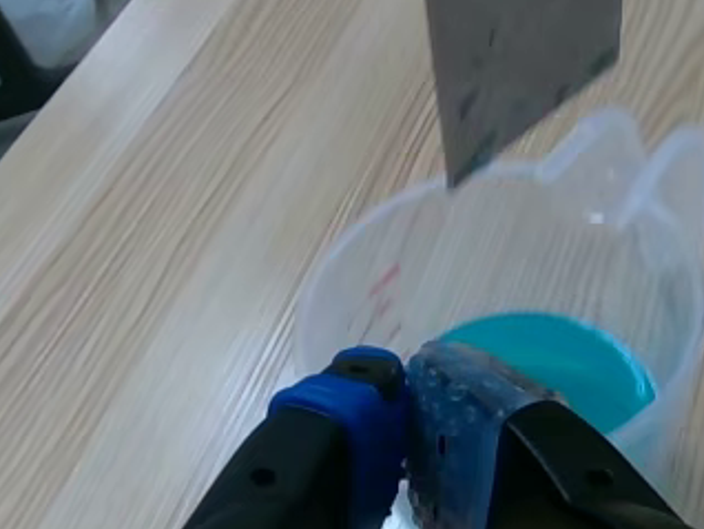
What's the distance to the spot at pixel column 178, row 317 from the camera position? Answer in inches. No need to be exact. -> 14 inches
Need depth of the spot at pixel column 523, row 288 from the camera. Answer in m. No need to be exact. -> 0.26 metres
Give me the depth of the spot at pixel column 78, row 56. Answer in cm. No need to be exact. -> 193 centimetres
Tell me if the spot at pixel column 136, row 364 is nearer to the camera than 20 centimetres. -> no
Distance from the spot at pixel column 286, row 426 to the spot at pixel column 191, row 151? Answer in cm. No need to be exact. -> 33 centimetres
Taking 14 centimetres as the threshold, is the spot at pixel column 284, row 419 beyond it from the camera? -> no
